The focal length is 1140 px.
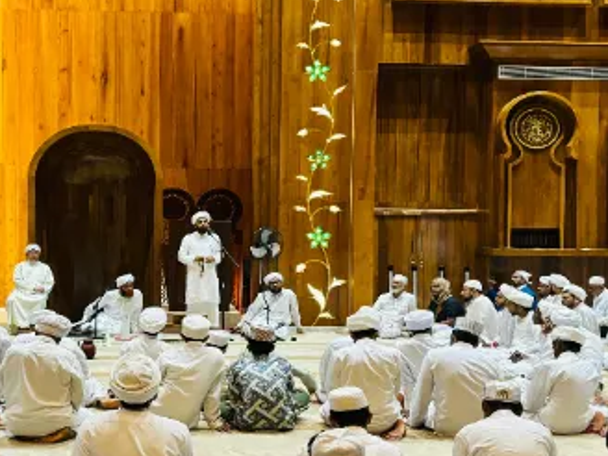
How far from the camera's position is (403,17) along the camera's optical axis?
11.1 m

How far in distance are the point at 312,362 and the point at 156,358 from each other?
2073mm

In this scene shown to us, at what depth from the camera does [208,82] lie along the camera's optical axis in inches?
499

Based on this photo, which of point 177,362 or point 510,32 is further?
point 510,32

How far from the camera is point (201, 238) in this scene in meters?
10.3

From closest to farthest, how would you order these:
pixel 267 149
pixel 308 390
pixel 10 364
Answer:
pixel 10 364
pixel 308 390
pixel 267 149

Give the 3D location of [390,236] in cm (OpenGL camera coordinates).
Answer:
(83, -8, -1120)

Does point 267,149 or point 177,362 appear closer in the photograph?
point 177,362

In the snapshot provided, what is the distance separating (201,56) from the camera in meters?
12.7

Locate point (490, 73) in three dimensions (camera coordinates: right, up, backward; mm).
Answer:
(1749, 1462, -10930)

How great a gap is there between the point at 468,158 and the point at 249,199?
262cm

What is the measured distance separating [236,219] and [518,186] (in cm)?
322

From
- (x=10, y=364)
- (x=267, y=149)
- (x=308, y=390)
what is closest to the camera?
(x=10, y=364)

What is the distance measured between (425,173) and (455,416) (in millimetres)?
5517

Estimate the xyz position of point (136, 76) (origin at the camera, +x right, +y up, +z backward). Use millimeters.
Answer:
(-1866, 1681, -12560)

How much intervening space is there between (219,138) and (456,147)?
8.94 ft

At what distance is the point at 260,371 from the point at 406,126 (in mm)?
5575

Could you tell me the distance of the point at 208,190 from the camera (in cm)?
1260

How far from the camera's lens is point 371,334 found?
639 centimetres

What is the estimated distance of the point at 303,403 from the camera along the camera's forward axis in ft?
21.3

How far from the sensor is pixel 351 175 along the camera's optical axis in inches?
420

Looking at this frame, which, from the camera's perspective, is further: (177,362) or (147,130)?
(147,130)

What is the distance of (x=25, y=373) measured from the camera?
5.89 m
